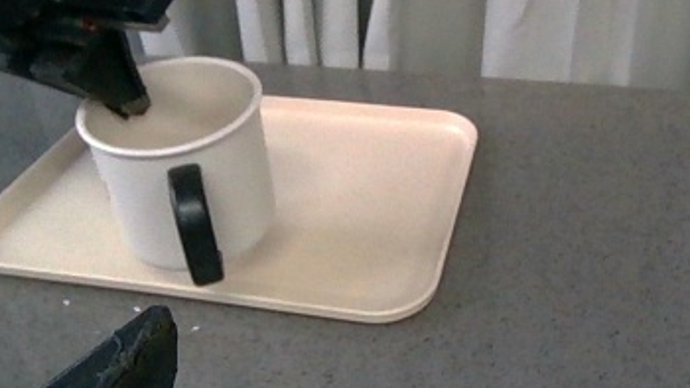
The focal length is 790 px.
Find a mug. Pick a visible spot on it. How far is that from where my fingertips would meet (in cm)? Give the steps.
Where the fingertips would meet: pixel (500, 333), depth ≈ 10.0 cm
Mug: pixel (186, 172), depth ≈ 40.1 cm
Ahead = object depth - fingertip depth = 40.1 - 10.0 = 30.1 cm
Right of the fingertips ≈ -13.7 cm
Down from the fingertips ≈ -1.5 cm
Straight-line distance = √(ahead² + right² + down²) = √(30.1² + (-13.7)² + (-1.5)²) = 33.1 cm
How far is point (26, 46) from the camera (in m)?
0.384
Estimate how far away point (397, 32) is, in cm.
68.1
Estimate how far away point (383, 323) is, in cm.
43.4
